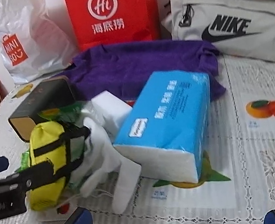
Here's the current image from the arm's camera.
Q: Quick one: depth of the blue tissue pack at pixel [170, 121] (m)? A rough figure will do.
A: 0.21 m
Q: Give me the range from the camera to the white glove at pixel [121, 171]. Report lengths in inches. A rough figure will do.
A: 8 in
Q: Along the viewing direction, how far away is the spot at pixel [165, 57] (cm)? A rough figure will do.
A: 48 cm
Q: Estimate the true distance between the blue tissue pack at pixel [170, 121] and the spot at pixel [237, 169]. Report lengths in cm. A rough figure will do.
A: 10 cm
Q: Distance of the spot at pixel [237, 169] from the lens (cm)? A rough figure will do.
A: 21 cm
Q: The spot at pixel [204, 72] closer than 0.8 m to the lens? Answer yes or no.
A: yes
